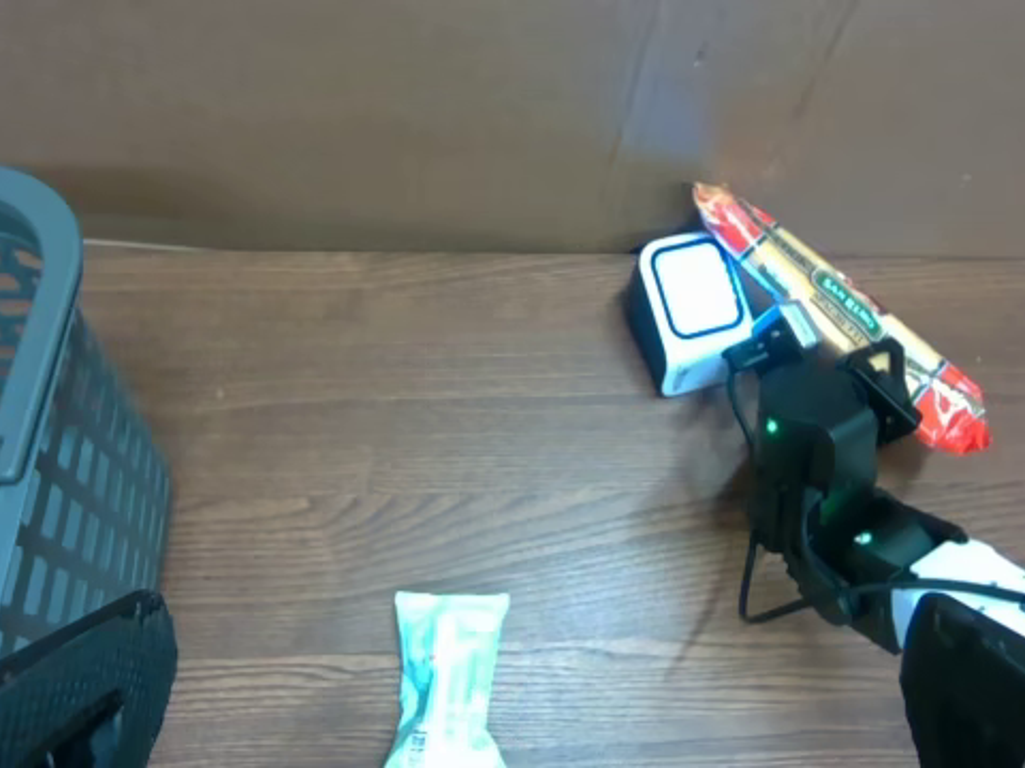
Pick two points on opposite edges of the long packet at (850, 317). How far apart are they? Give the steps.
True size ≈ 31.6 cm
Endpoints: (716, 187), (984, 447)
Apparent size = √((984 − 716)² + (447 − 187)²) = 373 px
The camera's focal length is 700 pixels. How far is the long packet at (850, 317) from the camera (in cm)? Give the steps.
Distance = focal length × true size ÷ apparent size = 700 × 31.6 ÷ 373 = 59.3 cm
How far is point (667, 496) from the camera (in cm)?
59.8
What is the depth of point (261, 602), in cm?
52.8
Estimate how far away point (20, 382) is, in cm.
30.7
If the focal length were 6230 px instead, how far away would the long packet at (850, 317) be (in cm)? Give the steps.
Distance = focal length × true size ÷ apparent size = 6230 × 31.6 ÷ 373 = 527.8 cm
